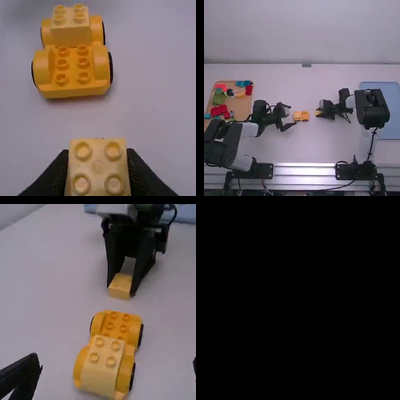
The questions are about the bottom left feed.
Quick one: fingertip distance to the pale yellow block at pixel column 101, row 365? -> about 2.2 in
